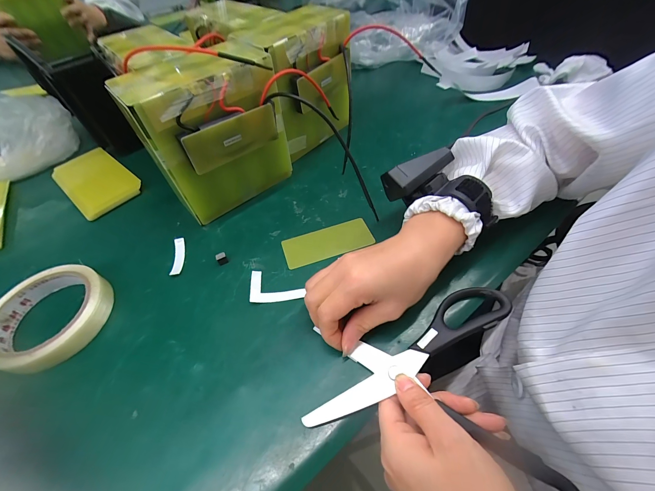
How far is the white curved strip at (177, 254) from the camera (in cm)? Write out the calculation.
Endpoints: (181, 237), (175, 275)
True size: about 4.2 cm
Size in pixels = sqrt((181 - 175)^2 + (275 - 237)^2) = 38 px
Focal length: about 280 px
Depth = focal length * true size / size in pixels = 280 * 4.2 / 38 = 30.9 cm
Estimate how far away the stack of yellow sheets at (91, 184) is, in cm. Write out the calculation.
Endpoints: (51, 174), (140, 191)
True size: about 12.6 cm
Size in pixels = sqrt((140 - 51)^2 + (191 - 174)^2) = 91 px
Depth = focal length * true size / size in pixels = 280 * 12.6 / 91 = 38.8 cm
